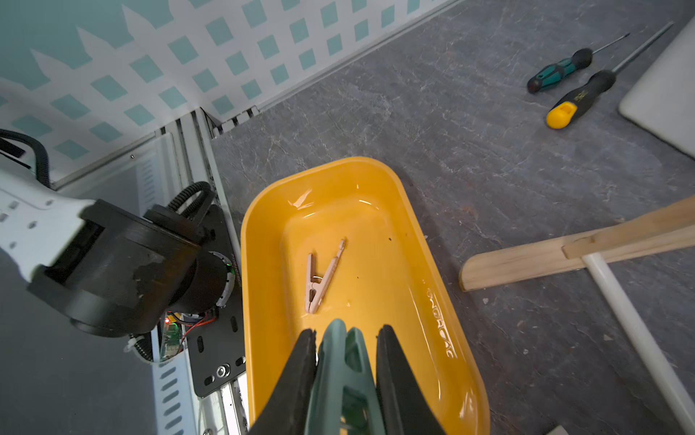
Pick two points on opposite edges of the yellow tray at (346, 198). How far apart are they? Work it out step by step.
Actual span ≈ 16.8 cm
Edge pixels: (243, 304), (447, 294)
Span in pixels = √((447 - 243)² + (304 - 294)²) = 204 px
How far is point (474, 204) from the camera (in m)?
0.279
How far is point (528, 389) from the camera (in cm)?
20.5
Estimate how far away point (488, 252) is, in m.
0.244
